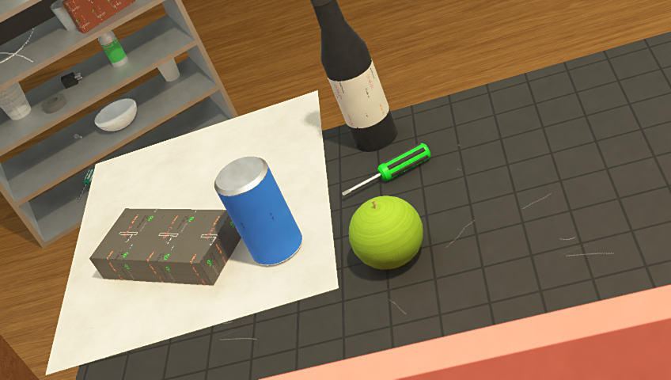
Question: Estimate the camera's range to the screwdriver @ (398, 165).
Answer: 43.3 in.

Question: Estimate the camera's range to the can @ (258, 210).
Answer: 39.6 in.

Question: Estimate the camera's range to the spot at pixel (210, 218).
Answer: 43.6 in.

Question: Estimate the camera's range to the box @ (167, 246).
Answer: 43.0 in.

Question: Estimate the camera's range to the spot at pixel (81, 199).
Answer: 108.9 in.

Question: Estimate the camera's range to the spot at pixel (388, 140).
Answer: 45.9 in.

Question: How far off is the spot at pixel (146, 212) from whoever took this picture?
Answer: 45.8 in.

